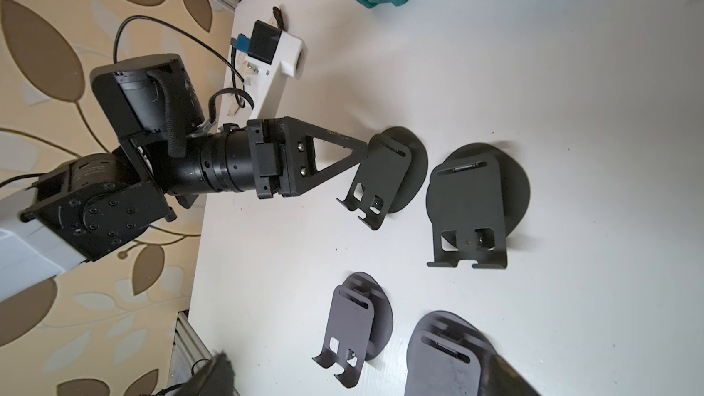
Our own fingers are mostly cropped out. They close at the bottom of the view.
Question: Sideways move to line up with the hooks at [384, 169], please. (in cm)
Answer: 2.7 cm right.

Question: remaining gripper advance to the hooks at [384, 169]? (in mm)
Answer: 220 mm.

